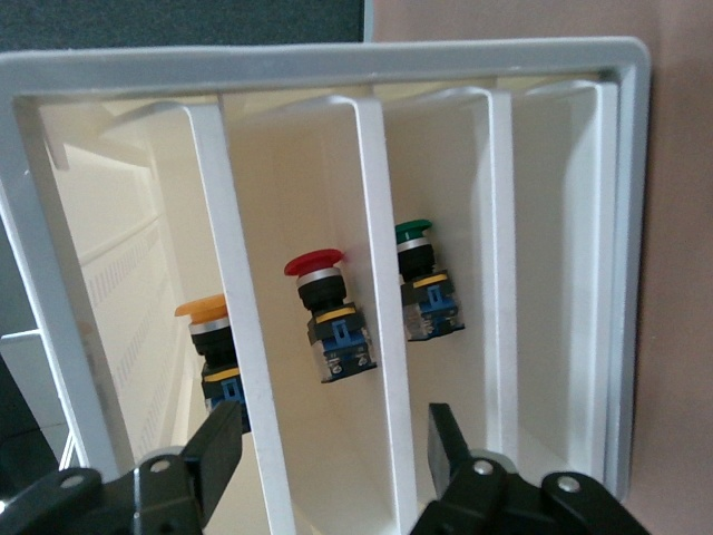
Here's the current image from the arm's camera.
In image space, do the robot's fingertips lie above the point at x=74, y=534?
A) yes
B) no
A

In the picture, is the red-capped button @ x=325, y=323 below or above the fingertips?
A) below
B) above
B

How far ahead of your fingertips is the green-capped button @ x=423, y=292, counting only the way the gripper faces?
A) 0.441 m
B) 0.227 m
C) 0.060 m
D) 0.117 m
D

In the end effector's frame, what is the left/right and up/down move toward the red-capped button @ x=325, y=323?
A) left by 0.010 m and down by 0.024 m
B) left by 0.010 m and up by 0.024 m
B

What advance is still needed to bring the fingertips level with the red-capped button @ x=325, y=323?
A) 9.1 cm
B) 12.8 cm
A

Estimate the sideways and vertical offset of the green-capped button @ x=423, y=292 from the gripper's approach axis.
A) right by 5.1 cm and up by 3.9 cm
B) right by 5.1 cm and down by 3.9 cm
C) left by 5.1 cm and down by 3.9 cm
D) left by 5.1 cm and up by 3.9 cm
A

